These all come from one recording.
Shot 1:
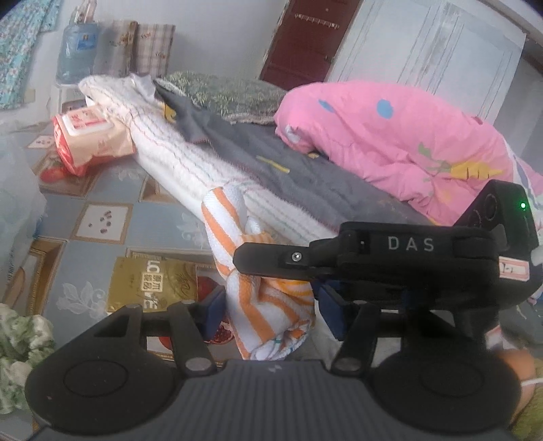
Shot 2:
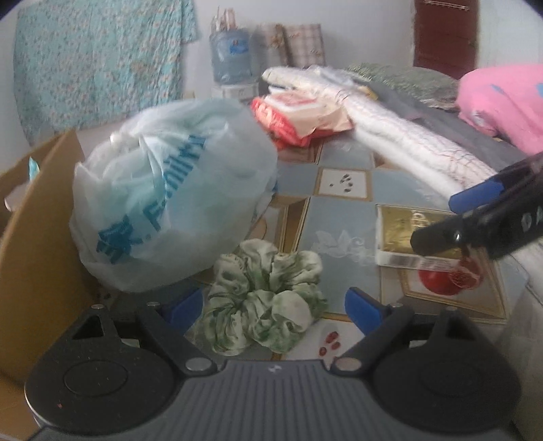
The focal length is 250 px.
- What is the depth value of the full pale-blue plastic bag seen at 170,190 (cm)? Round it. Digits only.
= 17
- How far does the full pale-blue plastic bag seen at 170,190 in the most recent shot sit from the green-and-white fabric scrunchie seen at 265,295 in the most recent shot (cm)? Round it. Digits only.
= 10
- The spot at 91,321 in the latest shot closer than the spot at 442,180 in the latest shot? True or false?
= true
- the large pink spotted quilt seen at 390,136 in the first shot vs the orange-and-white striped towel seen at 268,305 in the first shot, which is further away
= large pink spotted quilt
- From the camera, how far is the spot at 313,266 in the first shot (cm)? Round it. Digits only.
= 12
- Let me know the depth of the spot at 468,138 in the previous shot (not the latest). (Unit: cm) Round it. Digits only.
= 51
